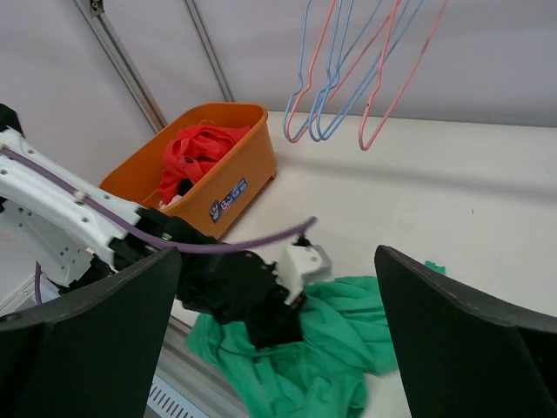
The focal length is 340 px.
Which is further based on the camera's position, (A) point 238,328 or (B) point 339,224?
(B) point 339,224

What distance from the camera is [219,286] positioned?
35.4 centimetres

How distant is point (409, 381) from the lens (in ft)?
0.370

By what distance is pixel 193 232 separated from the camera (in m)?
0.396

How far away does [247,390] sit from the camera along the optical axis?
0.450m

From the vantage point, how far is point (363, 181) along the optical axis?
29.73 inches

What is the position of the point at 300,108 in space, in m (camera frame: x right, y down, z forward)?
(0.067, -0.331, 1.070)

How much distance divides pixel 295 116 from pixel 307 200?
1.340 feet

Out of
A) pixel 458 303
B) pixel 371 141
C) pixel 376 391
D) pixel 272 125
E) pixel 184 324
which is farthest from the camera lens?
pixel 272 125

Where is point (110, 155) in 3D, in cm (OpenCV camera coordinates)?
(-46.3, -15.8, 92.2)

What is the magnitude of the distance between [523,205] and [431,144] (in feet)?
0.814

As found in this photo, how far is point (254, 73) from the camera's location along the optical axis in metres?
1.082

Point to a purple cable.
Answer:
[244,245]

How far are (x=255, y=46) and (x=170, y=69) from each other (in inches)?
10.43

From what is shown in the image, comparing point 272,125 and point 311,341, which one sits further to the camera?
point 272,125

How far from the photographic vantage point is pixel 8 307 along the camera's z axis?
2.581 ft

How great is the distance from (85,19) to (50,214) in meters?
0.585

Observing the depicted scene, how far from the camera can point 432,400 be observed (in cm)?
9.6
